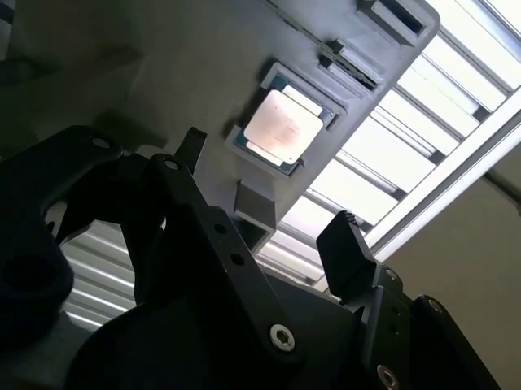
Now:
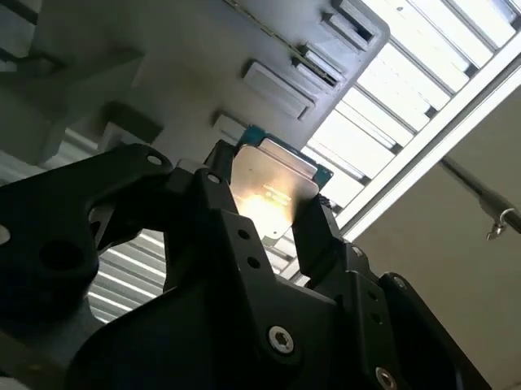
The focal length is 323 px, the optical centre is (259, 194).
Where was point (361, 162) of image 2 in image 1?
[395, 175]
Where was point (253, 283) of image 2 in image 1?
on the gripper
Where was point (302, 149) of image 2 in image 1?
[329, 163]
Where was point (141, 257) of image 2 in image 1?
hidden
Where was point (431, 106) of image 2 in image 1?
[481, 107]
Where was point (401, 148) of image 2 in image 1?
[444, 157]
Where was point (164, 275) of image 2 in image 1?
hidden
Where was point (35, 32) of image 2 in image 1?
[12, 33]
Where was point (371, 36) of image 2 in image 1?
[422, 27]
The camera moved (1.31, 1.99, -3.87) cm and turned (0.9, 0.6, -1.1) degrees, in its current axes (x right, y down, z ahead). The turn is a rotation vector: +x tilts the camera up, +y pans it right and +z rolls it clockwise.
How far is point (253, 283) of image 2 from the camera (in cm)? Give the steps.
Same point in image 1: it moves with the camera, so can't triangulate
Depth ≈ 7.1 cm
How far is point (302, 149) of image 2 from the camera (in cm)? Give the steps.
Same point in image 1: (329, 163)
Lens distortion: small
With the camera's turn undone = (329, 163) rotated by (-0.9, -0.6, 1.1) degrees = (326, 169)
Disparity in x = 326 - 302 = 24 px
Pixels from centre = 326 - 259 = 67 px
Depth = (focal length * move right - pixels from centre * move ahead) / disparity = (323 * 1.31 - 67 * (-3.87)) / 24 = (423.13 - (-259.29)) / 24 = 682.42 / 24 = 28.4 cm
